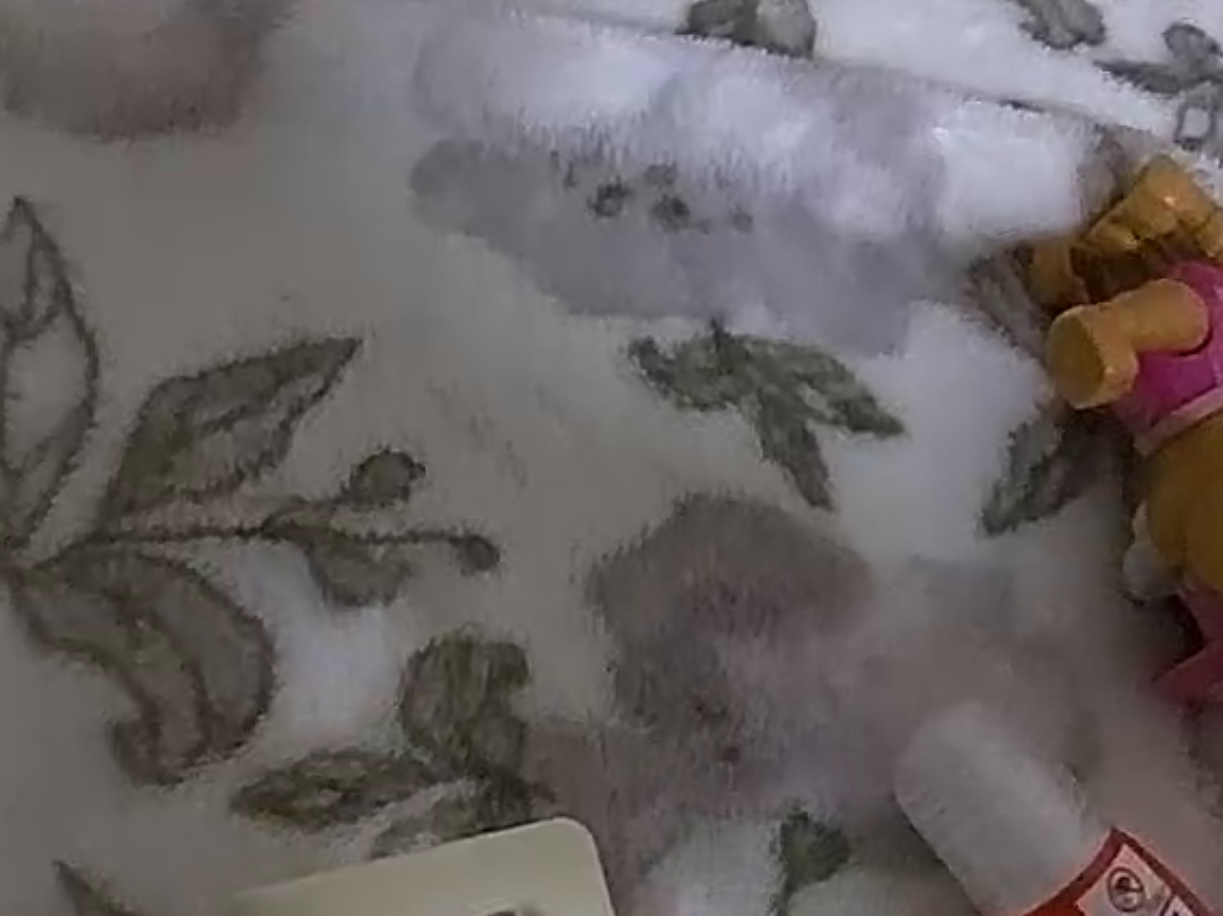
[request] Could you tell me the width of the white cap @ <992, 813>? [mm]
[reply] 17mm.
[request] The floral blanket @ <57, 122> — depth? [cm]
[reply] 16.4cm.
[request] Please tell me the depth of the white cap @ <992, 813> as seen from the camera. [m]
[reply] 0.146m.
